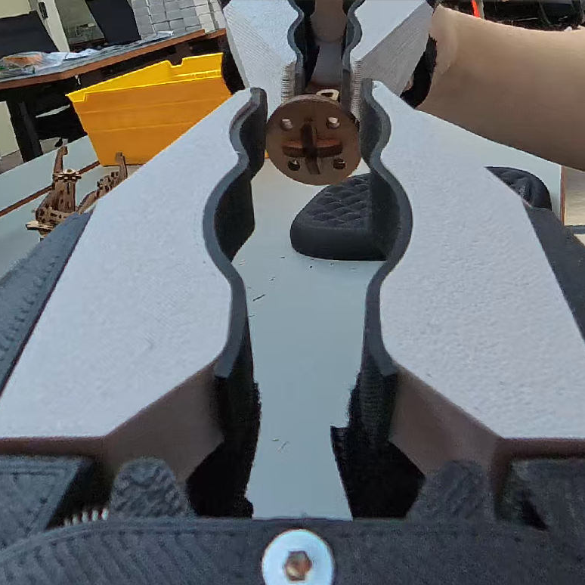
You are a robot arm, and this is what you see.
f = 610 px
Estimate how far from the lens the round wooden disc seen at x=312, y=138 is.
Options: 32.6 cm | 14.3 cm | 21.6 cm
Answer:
14.3 cm
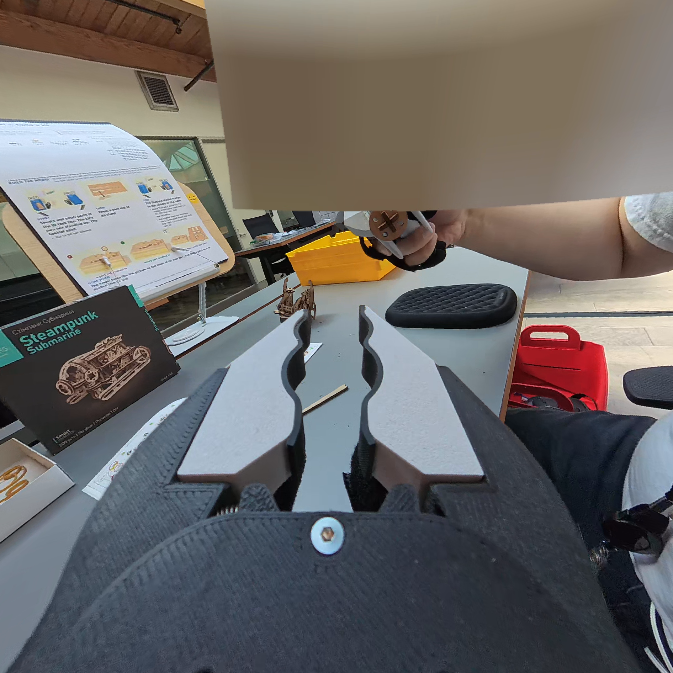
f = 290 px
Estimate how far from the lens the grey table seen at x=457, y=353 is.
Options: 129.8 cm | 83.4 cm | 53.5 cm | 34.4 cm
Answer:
34.4 cm
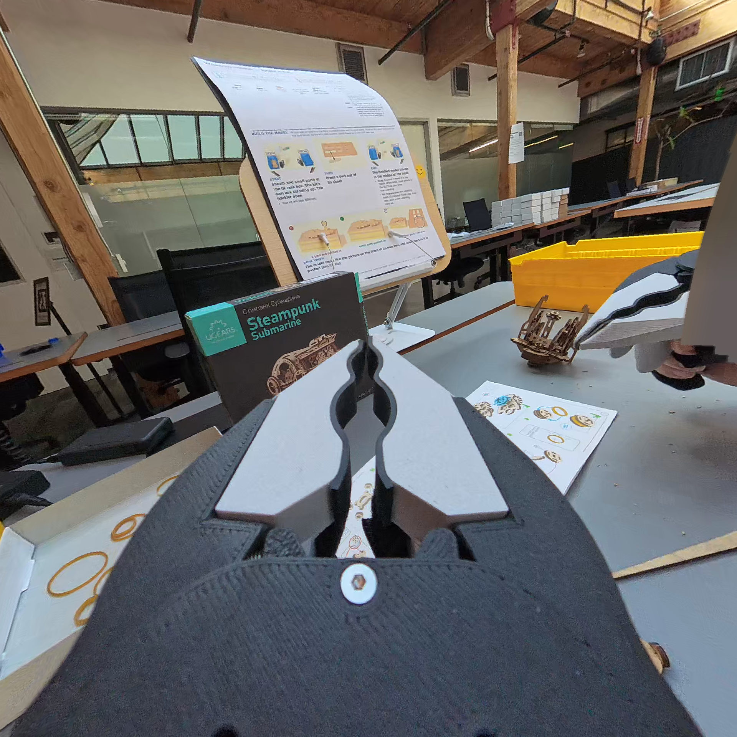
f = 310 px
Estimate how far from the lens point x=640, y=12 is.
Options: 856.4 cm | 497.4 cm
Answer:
497.4 cm
